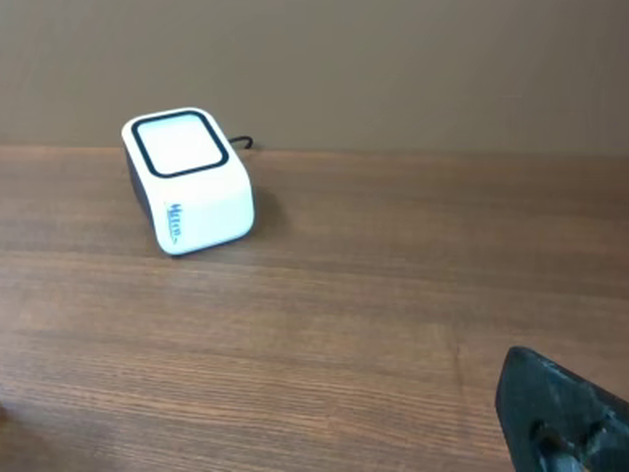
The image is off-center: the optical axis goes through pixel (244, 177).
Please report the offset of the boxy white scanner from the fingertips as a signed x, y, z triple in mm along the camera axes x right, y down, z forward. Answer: (-45, -33, 345)
